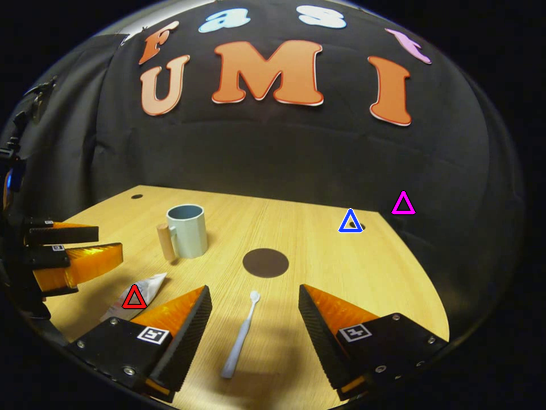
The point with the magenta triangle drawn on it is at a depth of 56.0cm.
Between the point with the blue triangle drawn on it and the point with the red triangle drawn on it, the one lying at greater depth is the point with the blue triangle drawn on it.
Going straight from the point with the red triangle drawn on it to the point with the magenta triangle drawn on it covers 80.7cm.
